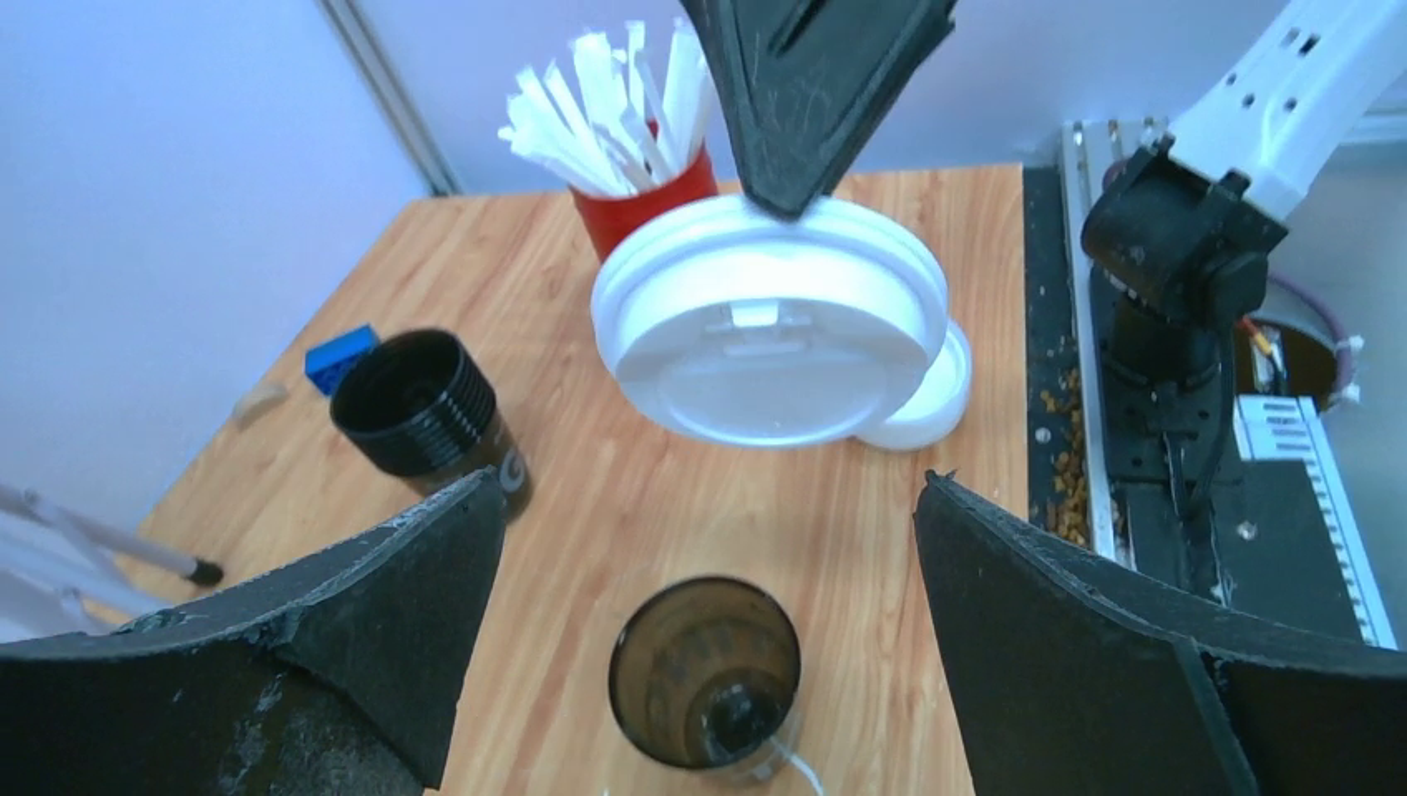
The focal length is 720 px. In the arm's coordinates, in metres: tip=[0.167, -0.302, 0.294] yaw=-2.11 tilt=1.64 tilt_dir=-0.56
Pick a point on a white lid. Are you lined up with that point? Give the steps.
White lid: at (769, 319)
Going straight down, the gripper lands: below the image
Offset right in the image ≈ 0.018 m
Offset up in the image ≈ 0.028 m
Image right, in the arm's axes = (cos(yaw), sin(yaw)) = (cos(-2.11), sin(-2.11)) = (-0.513, -0.858)
Image up, in the arm's axes = (-sin(yaw), cos(yaw)) = (0.858, -0.513)
Move = offset right · image right + offset up · image up = 0.018 · (-0.513, -0.858) + 0.028 · (0.858, -0.513) = (0.015, -0.030) m
New position = tip + move = (0.167, -0.302) + (0.015, -0.030) = (0.182, -0.332) m
Distance to move = √(0.015² + (-0.030)²) = 0.034 m
Lined up (within 0.02 m)? 0.034 ≥ 0.02, so no
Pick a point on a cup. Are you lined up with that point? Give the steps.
Cup: at (447, 402)
Going straight down, the gripper lands: below the image
Offset right in the image ≈ -0.198 m
Offset up in the image ≈ 0.202 m
Image right, in the arm's axes = (cos(yaw), sin(yaw)) = (cos(-2.11), sin(-2.11)) = (-0.513, -0.858)
Image up, in the arm's axes = (-sin(yaw), cos(yaw)) = (0.858, -0.513)
Move = offset right · image right + offset up · image up = -0.198 · (-0.513, -0.858) + 0.202 · (0.858, -0.513) = (0.275, 0.066) m
New position = tip + move = (0.167, -0.302) + (0.275, 0.066) = (0.442, -0.236) m
Distance to move = √(0.275² + 0.066²) = 0.283 m
Lined up (within 0.02 m)? 0.283 ≥ 0.02, so no
